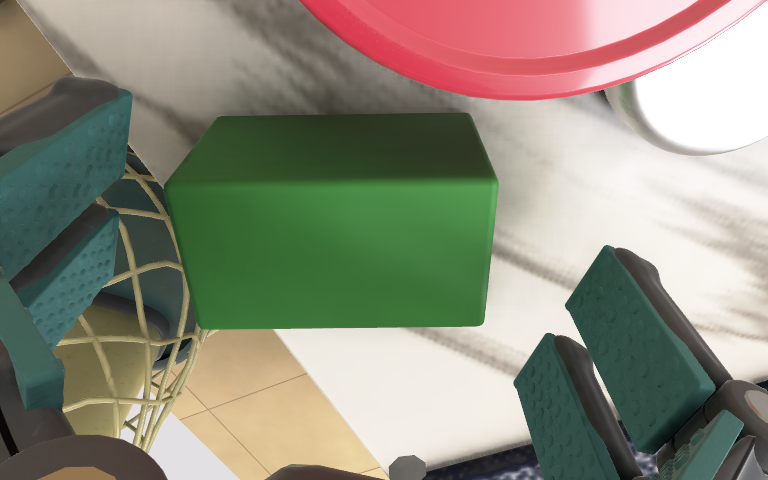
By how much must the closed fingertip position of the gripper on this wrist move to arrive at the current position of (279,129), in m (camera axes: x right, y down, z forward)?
(-0.019, -0.033, 0.001)

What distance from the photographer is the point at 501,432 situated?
0.22m

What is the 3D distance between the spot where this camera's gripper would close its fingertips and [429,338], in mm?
67

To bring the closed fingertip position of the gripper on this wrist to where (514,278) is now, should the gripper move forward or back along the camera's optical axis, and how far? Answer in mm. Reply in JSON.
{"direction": "forward", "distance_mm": 41}

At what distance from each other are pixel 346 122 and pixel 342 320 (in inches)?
2.01

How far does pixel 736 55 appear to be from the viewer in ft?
0.40

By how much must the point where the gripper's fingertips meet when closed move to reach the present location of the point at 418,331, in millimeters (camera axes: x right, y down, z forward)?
(19, 27, 53)

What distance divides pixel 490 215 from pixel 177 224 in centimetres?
6.7

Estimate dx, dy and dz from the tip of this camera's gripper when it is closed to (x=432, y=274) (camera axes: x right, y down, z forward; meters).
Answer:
(0.018, 0.003, -0.013)

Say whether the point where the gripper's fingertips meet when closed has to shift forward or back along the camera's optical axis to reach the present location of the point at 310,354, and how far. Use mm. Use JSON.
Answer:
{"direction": "forward", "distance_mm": 59}

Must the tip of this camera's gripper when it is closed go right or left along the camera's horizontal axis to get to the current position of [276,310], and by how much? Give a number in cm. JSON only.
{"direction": "left", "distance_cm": 1.8}

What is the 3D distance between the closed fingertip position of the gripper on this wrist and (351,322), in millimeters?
16

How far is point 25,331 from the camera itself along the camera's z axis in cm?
5.7

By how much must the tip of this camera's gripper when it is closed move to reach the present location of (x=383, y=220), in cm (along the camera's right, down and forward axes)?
(0.7, -0.9, -2.1)

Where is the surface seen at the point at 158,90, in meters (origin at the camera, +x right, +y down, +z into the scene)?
(-0.060, -0.040, 0.145)

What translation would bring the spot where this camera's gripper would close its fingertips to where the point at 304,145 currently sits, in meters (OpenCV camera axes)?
(-0.011, -0.027, -0.008)

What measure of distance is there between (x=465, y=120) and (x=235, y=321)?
0.08m

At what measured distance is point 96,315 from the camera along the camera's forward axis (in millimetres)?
1011

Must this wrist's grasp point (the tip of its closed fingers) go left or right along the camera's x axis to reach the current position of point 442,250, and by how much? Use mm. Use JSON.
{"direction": "right", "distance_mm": 20}

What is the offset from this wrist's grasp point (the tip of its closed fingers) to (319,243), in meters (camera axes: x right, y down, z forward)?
(-0.007, -0.004, -0.018)
